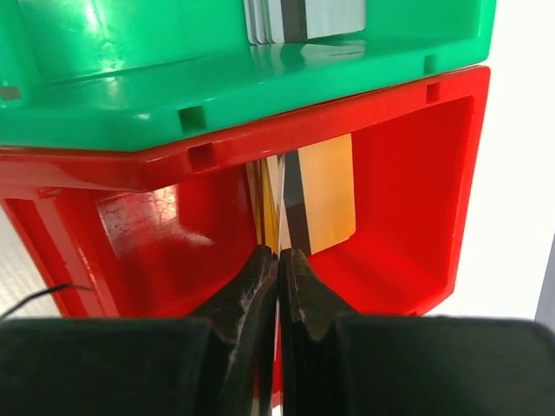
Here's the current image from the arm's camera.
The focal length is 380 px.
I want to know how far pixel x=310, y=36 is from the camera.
0.173 metres.
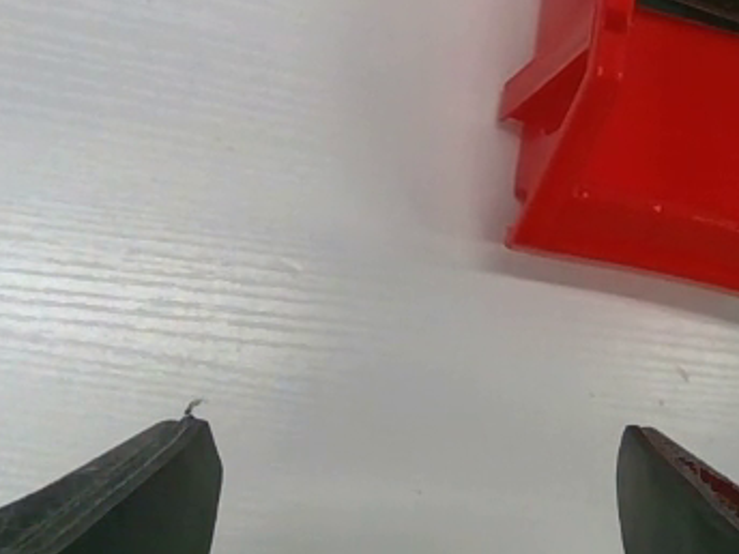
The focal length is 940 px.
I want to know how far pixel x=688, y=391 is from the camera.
0.333 metres.
